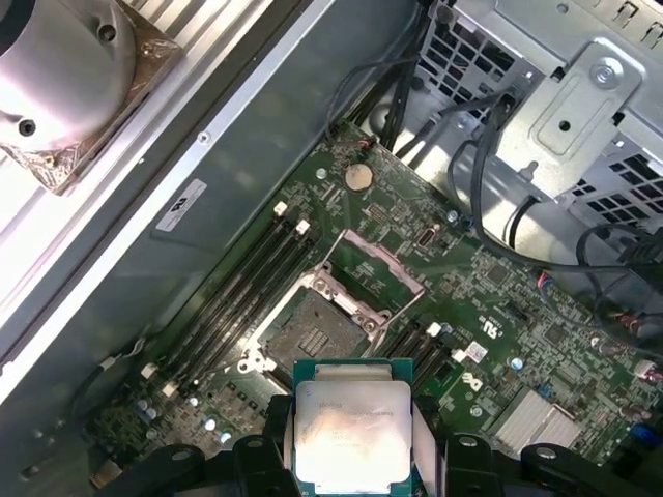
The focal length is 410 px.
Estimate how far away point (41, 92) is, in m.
0.280
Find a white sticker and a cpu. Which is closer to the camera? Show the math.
White sticker: at (183, 205), depth ≈ 19.8 cm
Cpu: at (351, 433), depth ≈ 15.1 cm
Compare the depths: 15.1 < 19.8
Answer: cpu
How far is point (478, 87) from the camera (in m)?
0.275
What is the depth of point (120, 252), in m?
0.156
